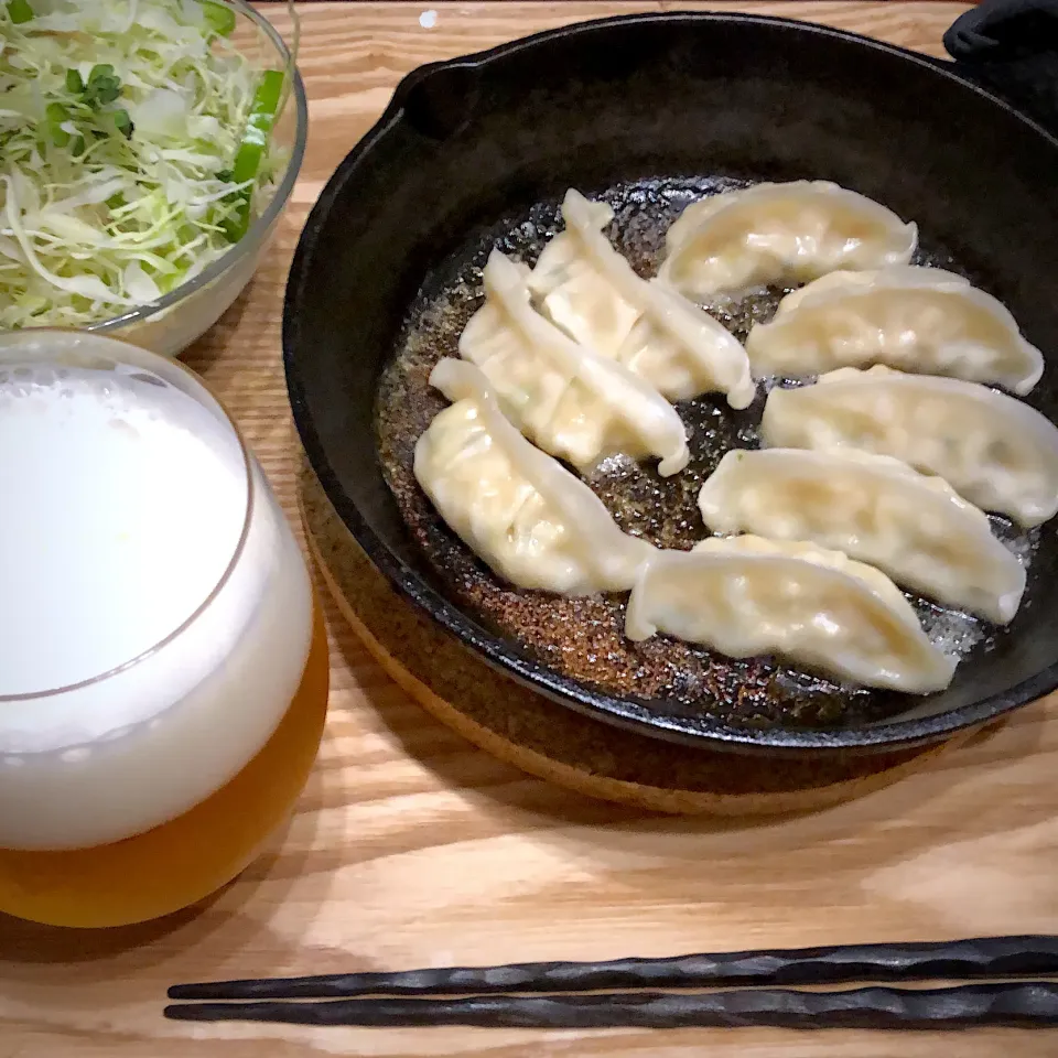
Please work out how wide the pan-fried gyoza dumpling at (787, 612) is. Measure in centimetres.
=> approximately 2.8 cm
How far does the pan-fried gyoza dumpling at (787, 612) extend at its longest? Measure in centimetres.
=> approximately 8.2 cm
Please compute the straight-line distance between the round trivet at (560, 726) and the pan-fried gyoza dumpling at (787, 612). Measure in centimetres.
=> approximately 7.0 cm
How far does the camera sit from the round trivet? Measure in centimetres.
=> approximately 36.5 cm
